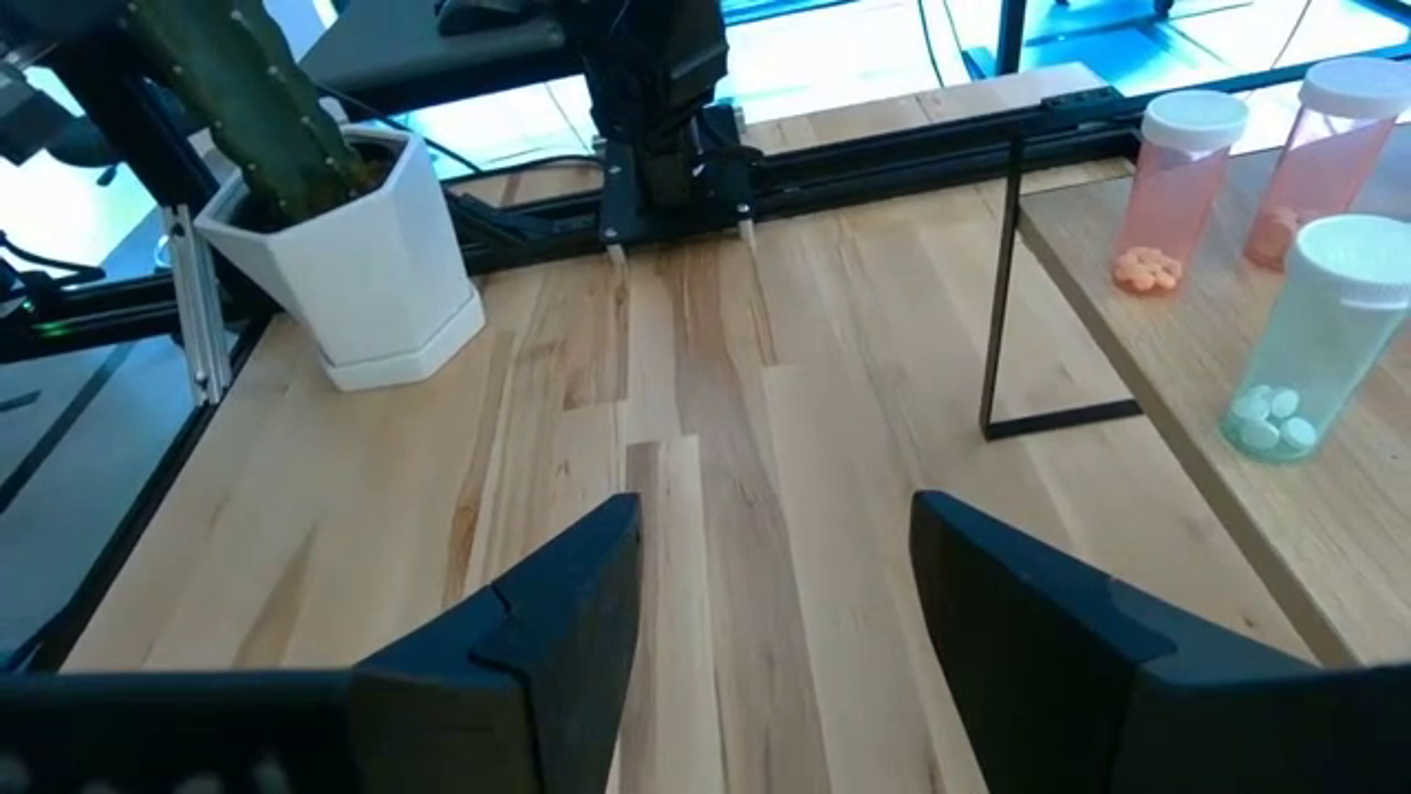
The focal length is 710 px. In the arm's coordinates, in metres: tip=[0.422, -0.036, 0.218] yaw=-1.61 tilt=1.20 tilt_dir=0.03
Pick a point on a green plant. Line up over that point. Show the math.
Green plant: at (261, 111)
Where the gripper would land: below the picture
Gap right in the picture ≈ -0.276 m
Gap up in the picture ≈ 0.330 m
Picture right, in the arm's axes = (cos(yaw), sin(yaw)) = (cos(-1.61), sin(-1.61)) = (-0.039, -0.999)
Picture up, in the arm's axes = (-sin(yaw), cos(yaw)) = (0.999, -0.039)
Move = gap right × picture right + gap up × picture up = -0.276 × (-0.039, -0.999) + 0.330 × (0.999, -0.039) = (0.340, 0.263) m
Target = tip + move = (0.422, -0.036) + (0.340, 0.263) = (0.762, 0.227) m
Length of the move = √(0.340² + 0.263²) = 0.430 m
Already lined up (within 0.02 m)? 0.430 ≥ 0.02, so no
